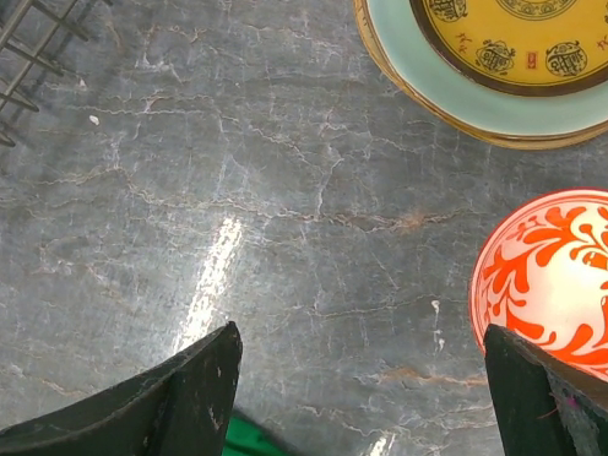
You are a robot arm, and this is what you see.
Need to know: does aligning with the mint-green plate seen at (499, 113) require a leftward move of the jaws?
No.

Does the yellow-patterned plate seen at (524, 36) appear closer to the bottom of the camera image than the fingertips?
No.

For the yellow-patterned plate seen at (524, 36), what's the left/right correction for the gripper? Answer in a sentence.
The left/right displacement of the yellow-patterned plate seen at (524, 36) relative to the tool tip is 0.094 m right.

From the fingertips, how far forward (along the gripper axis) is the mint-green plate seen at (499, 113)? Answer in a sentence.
Projected onto the approach axis, the distance from the fingertips to the mint-green plate seen at (499, 113) comes to 0.164 m.

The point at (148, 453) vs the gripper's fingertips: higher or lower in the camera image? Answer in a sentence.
In the camera image, the point at (148, 453) appears lower than the gripper's fingertips.

